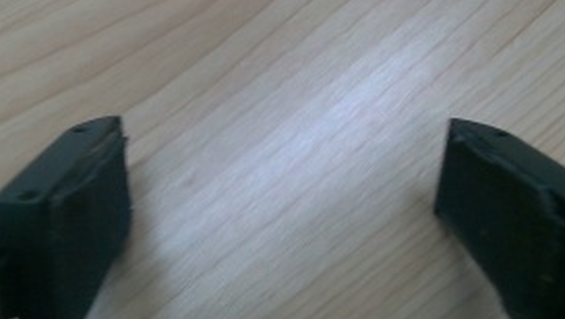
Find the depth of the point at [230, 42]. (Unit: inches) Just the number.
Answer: 4.8
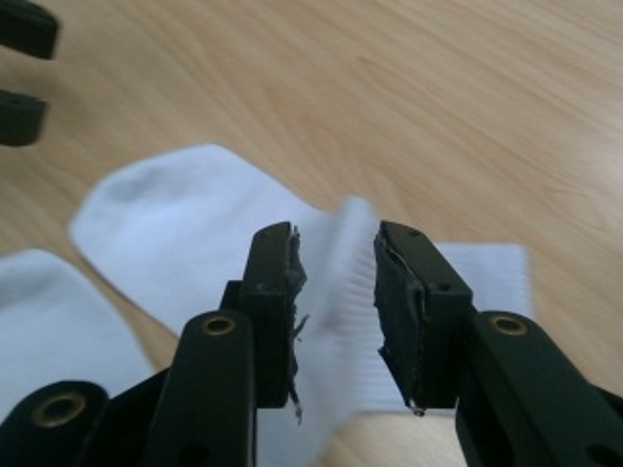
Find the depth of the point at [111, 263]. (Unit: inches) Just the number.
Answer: 7.4
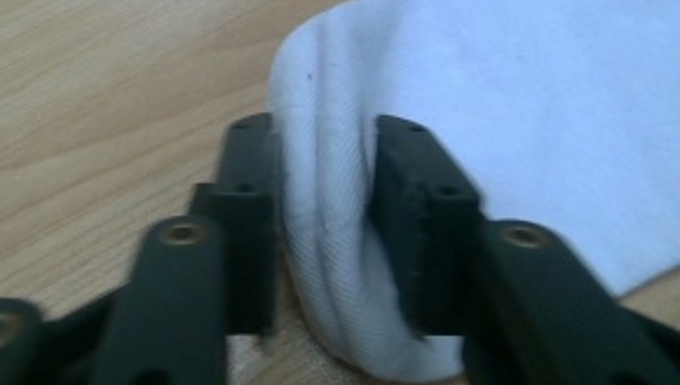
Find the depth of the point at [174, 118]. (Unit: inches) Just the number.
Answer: 4.9
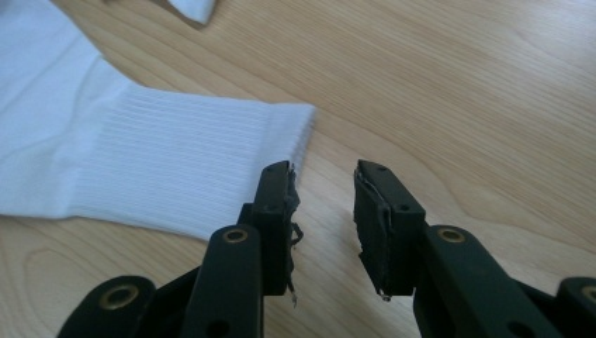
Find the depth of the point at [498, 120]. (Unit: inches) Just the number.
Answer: 5.7
